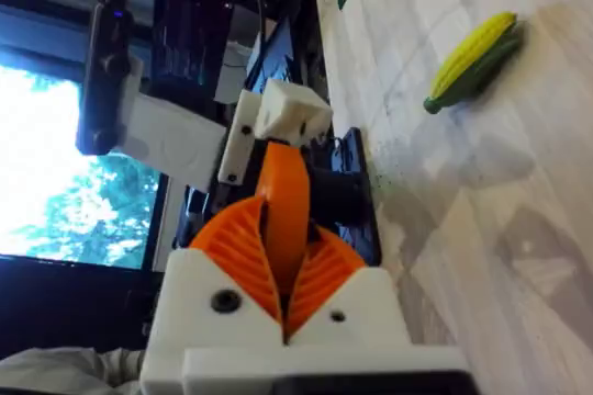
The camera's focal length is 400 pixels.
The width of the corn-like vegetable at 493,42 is 3.2 cm.
